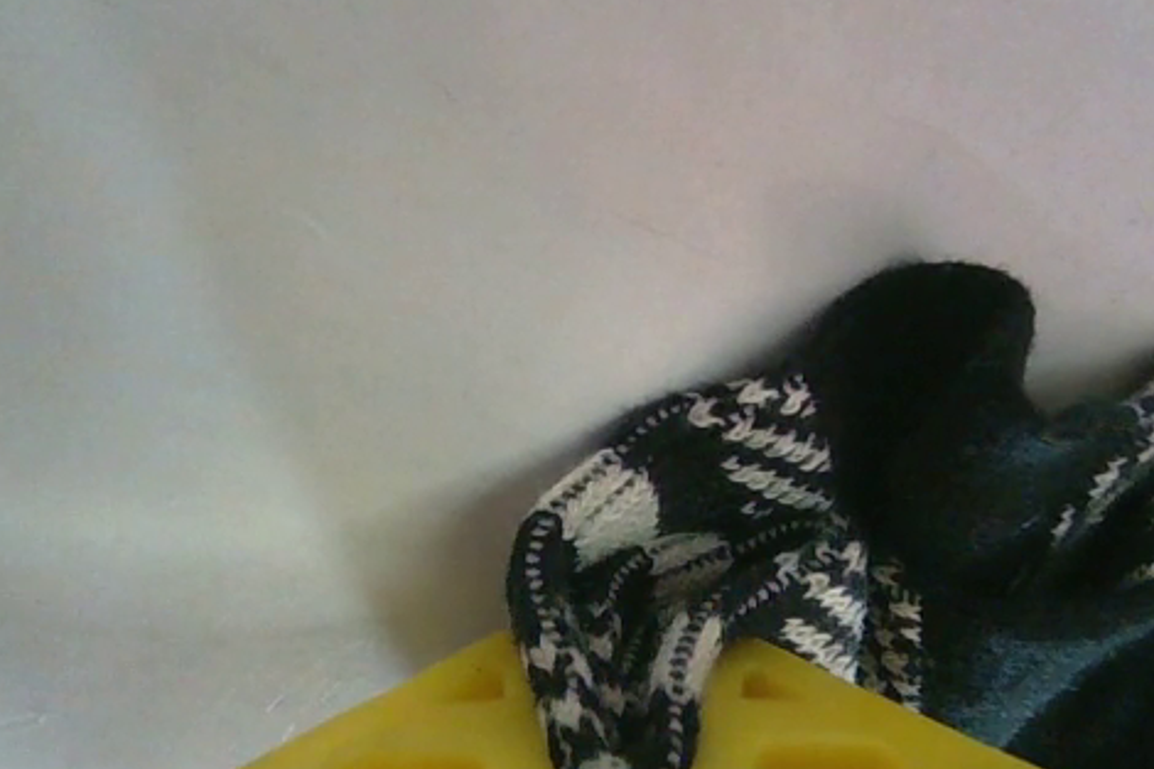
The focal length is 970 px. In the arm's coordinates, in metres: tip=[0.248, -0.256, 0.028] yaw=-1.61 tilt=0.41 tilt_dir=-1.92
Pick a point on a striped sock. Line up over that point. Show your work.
Striped sock: pixel (929, 504)
Going straight down, the gripper lands at: (582, 605)
Gap right in the picture ≈ 0.031 m
Gap up in the picture ≈ 0.014 m
Picture right, in the arm's axes = (cos(yaw), sin(yaw)) = (cos(-1.61), sin(-1.61)) = (-0.039, -0.999)
Picture up, in the arm's axes = (-sin(yaw), cos(yaw)) = (0.999, -0.039)
Move = gap right × picture right + gap up × picture up = 0.031 × (-0.039, -0.999) + 0.014 × (0.999, -0.039) = (0.013, -0.032) m
Target = tip + move = (0.248, -0.256) + (0.013, -0.032) = (0.261, -0.288) m
Length of the move = √(0.013² + (-0.032)²) = 0.035 m
Lined up before the move (within 0.02 m)? 0.035 ≥ 0.02, so no
